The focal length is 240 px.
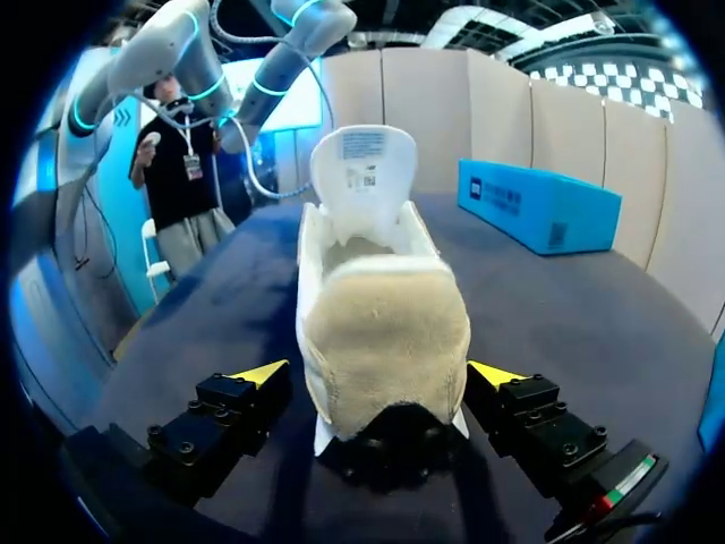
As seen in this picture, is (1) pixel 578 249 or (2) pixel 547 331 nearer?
(2) pixel 547 331

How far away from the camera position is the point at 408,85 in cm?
137.2

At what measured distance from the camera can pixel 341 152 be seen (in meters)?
0.147

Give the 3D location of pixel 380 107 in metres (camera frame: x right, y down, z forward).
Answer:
(0.013, -1.331, 1.501)

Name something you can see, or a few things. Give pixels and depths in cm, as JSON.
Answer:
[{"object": "tongue", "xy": [363, 164], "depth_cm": 15.9}]

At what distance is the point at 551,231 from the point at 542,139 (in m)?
2.106

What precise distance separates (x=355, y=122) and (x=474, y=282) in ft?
5.999

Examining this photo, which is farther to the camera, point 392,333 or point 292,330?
point 292,330

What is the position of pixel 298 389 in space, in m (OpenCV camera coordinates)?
(-0.061, 0.084, 0.161)

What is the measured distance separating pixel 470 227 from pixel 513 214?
0.100 meters

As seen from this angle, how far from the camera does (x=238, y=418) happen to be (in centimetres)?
6.0

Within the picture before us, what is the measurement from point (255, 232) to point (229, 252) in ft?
0.367

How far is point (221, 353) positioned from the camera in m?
0.188

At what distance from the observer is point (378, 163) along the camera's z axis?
161 mm

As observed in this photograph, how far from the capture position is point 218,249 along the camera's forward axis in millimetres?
439

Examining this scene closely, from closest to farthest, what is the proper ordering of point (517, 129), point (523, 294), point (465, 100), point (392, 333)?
point (392, 333) < point (523, 294) < point (465, 100) < point (517, 129)

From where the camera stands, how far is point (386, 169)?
0.165 meters

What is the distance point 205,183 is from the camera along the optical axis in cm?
94.0
